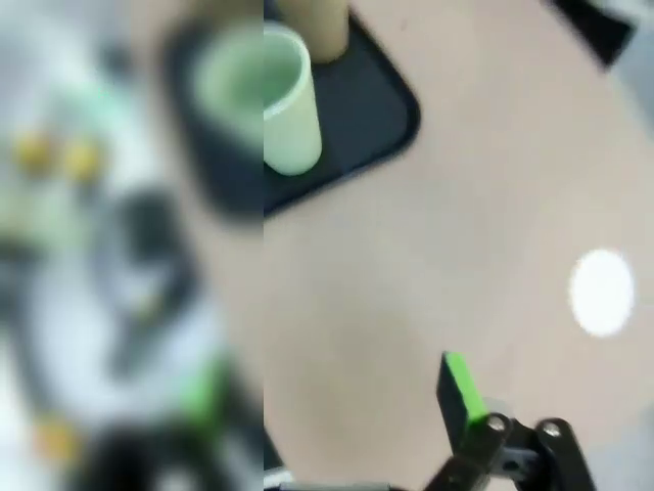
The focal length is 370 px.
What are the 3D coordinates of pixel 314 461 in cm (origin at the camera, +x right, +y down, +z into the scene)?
(-1.7, 22.7, 36.8)

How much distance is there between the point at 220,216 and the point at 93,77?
53.9 centimetres

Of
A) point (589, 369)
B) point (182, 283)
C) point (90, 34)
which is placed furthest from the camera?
point (90, 34)

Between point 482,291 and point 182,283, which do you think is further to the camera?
point 182,283

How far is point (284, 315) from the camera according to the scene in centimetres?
38.7

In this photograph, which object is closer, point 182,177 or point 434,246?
point 434,246

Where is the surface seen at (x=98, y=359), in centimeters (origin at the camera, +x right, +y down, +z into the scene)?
(-41.7, 18.4, 55.9)

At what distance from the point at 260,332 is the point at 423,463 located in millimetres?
234

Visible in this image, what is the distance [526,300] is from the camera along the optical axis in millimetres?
361

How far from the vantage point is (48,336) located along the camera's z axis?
0.579 metres

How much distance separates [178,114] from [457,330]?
16.54 inches

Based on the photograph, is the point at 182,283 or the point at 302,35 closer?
the point at 302,35

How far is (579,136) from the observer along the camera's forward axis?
0.367 m

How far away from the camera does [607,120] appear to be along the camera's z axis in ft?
1.193

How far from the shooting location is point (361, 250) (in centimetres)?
38.5

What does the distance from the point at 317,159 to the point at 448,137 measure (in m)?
0.149

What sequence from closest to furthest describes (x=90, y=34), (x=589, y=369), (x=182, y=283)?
(x=589, y=369)
(x=182, y=283)
(x=90, y=34)

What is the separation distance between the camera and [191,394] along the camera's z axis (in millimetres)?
533

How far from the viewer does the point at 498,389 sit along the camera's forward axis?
35.7 cm

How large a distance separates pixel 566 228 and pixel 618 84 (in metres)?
0.277

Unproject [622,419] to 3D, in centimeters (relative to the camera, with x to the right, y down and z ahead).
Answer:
(37.6, 20.8, 33.2)

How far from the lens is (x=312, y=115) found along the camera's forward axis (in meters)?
0.300

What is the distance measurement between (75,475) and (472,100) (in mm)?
914
